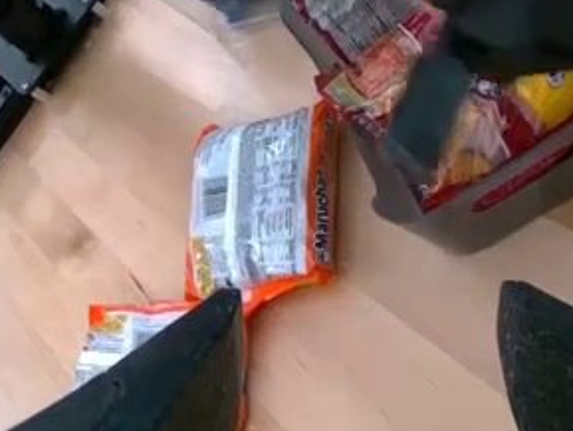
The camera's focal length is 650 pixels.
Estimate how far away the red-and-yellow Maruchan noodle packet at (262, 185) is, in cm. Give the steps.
Physical span ≈ 11.9 cm
Endpoints: (259, 300), (265, 122)
Span in pixels = √((265 - 259)² + (300 - 122)²) = 178 px
Distance from the camera = focal length × physical span / span in pixels = 650 × 11.9 / 178 = 43.5 cm
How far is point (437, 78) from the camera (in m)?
0.198
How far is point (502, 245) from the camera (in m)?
0.368
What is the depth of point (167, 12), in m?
0.611
